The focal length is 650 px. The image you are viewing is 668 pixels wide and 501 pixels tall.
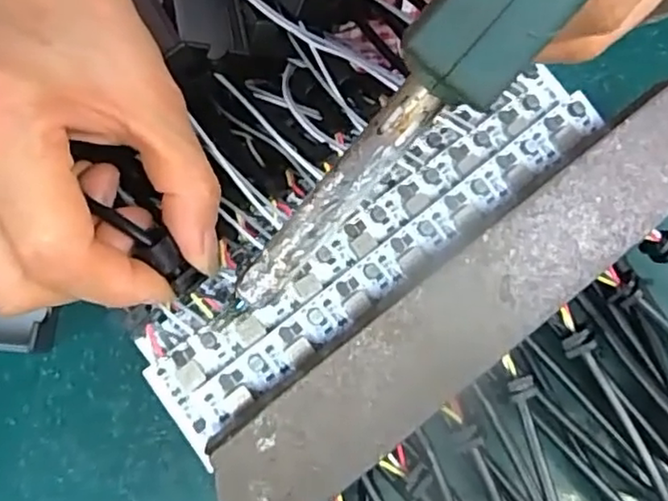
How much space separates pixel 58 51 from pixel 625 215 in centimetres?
18.4

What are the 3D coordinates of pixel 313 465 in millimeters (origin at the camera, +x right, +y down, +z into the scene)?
(-6, 62, 198)

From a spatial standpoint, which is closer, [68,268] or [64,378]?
[68,268]

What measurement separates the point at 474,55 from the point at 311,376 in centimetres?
10.5

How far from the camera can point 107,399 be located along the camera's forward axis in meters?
0.245

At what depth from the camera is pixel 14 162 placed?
0.167m

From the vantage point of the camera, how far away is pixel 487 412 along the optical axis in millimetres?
229

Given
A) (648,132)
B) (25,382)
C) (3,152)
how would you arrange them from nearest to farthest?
(3,152), (648,132), (25,382)

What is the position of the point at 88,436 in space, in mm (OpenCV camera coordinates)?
(-89, 66, 242)

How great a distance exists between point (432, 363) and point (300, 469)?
5.0 cm

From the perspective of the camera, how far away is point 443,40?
14.9cm

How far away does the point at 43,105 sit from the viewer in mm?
170

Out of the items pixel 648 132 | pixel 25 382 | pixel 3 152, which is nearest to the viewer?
pixel 3 152

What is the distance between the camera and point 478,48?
5.87 inches

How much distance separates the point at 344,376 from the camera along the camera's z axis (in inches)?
7.84

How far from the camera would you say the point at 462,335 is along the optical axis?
0.675 ft

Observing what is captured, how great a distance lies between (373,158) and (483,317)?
0.228 ft

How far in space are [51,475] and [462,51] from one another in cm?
20.3

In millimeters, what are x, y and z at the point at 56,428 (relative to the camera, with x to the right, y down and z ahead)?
(-101, 64, 242)

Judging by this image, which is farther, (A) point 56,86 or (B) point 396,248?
(B) point 396,248

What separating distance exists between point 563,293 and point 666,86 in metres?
0.081

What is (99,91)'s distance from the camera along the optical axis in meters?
0.188

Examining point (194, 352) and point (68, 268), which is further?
point (194, 352)
